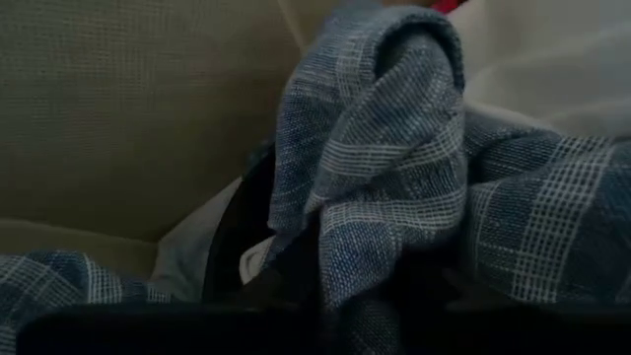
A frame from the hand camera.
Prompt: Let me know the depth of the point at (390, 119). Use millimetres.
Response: 79 millimetres.

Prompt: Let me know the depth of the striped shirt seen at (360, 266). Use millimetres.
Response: 74 millimetres.

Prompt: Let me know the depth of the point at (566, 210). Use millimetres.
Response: 76 millimetres.

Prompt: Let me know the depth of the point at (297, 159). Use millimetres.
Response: 104 millimetres.

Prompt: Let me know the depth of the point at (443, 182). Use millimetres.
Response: 81 millimetres.

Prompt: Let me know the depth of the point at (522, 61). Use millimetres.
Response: 203 millimetres.

